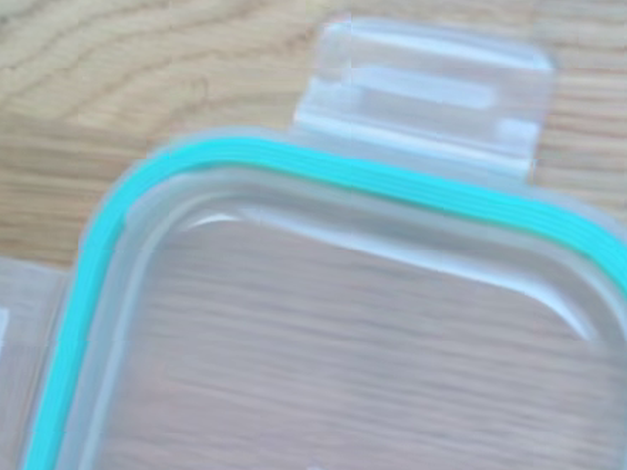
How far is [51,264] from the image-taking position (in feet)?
0.649

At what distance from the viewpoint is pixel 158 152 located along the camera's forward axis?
19.1 cm

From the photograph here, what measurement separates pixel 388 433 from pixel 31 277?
0.291ft

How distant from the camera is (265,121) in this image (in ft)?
0.601

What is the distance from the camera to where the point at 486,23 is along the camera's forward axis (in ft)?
0.554

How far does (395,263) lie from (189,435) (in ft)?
0.188

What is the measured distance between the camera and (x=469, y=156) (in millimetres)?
167

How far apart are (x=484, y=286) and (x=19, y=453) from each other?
11.0 cm

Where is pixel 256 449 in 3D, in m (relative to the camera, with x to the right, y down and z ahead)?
(-0.012, 0.044, 0.177)

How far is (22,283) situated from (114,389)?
33 mm

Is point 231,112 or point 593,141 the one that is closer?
point 593,141

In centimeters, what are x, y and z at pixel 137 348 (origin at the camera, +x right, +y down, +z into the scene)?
(-3.8, 2.5, 18.8)

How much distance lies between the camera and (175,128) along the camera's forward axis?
0.190 m

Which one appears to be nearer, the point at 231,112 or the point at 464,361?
the point at 464,361

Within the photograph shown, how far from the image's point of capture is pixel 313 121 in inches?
7.05

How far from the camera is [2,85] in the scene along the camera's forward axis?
207 millimetres

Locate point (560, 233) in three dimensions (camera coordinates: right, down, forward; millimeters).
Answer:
(47, 0, 158)

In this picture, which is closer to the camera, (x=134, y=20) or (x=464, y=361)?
(x=464, y=361)

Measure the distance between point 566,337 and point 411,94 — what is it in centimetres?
5.7

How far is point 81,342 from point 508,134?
0.102m

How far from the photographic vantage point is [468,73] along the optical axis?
6.66 inches
